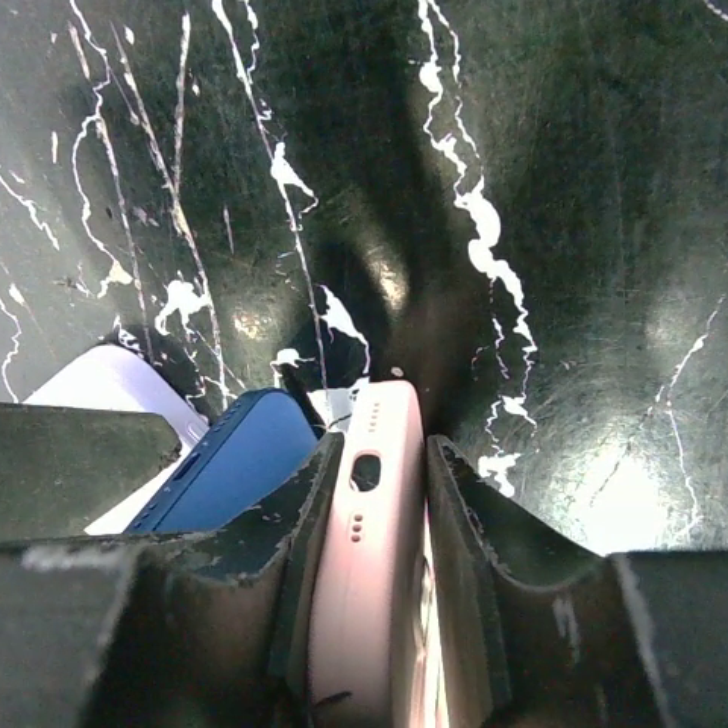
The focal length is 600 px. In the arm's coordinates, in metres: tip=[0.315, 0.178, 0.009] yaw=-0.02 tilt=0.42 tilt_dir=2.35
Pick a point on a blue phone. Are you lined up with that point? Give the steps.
Blue phone: at (263, 439)
Spot straight below the gripper: (391, 435)
Error right in the image ≈ -0.024 m
Error up in the image ≈ 0.010 m
Image right, in the arm's axes = (cos(yaw), sin(yaw)) = (cos(-0.02), sin(-0.02)) = (1.000, -0.020)
Image up, in the arm's axes = (-sin(yaw), cos(yaw)) = (0.020, 1.000)
Move = error right × image right + error up × image up = -0.024 × (1.000, -0.020) + 0.010 × (0.020, 1.000) = (-0.024, 0.010) m
Goal = tip + move = (0.315, 0.178) + (-0.024, 0.010) = (0.291, 0.188) m
Distance to move = √((-0.024)² + 0.010²) = 0.026 m
Lined up (within 0.02 m)? 0.026 ≥ 0.02, so no
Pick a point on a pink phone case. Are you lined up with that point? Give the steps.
Pink phone case: at (364, 625)
Spot straight below the gripper: (391, 435)
Error right in the image ≈ 0.017 m (as if seen from straight overhead; perspective puts the point's pixel left of the landing spot)
Error up in the image ≈ 0.020 m (as if seen from straight overhead; perspective puts the point's pixel below the landing spot)
Image right, in the arm's axes = (cos(yaw), sin(yaw)) = (cos(-0.02), sin(-0.02)) = (1.000, -0.020)
Image up, in the arm's axes = (-sin(yaw), cos(yaw)) = (0.020, 1.000)
Move = error right × image right + error up × image up = 0.017 × (1.000, -0.020) + 0.020 × (0.020, 1.000) = (0.017, 0.020) m
Goal = tip + move = (0.315, 0.178) + (0.017, 0.020) = (0.332, 0.198) m
Distance to move = √(0.017² + 0.020²) = 0.026 m
Lined up (within 0.02 m)? 0.026 ≥ 0.02, so no
